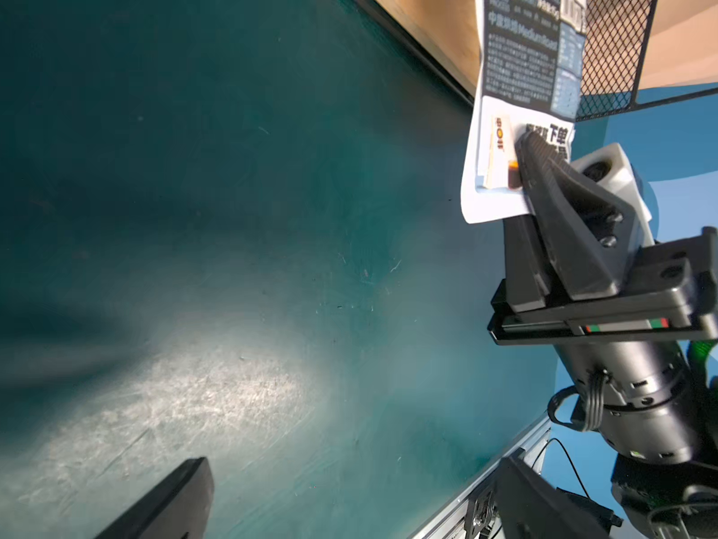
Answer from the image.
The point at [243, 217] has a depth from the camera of 13.6 cm.
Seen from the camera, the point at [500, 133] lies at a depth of 14.4 cm.
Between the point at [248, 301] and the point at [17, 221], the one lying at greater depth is the point at [248, 301].
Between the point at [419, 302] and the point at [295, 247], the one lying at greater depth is the point at [419, 302].
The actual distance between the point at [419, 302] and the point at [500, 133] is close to 12.9 cm.
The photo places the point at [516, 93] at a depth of 14.6 cm.
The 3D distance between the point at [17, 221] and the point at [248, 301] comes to 7.8 cm.
